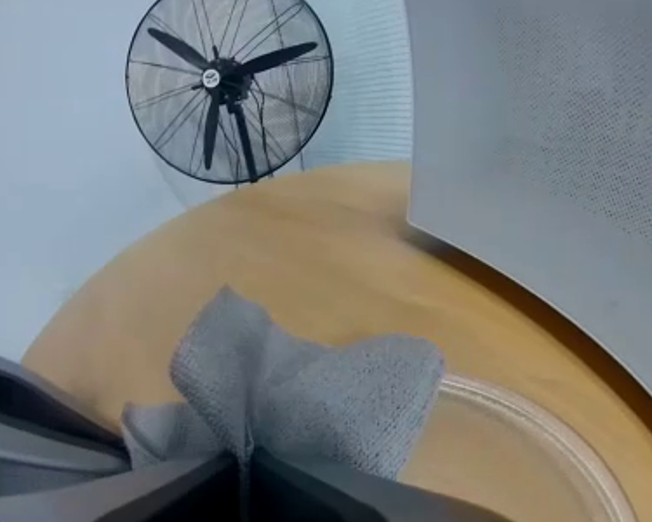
Question: Work out how far pixel (317, 89) is from the camera's viewpoint. In m, please.
Answer: 0.865 meters.

Question: Pixel (127, 482) — depth? In m, please.
Answer: 0.044 meters.

Question: Is it pixel (202, 160) or pixel (164, 291) that's farther from the camera?
Answer: Pixel (202, 160).

Question: Checking: how far is pixel (44, 218) from my camera right now? In m, please.
Answer: 0.754 meters.

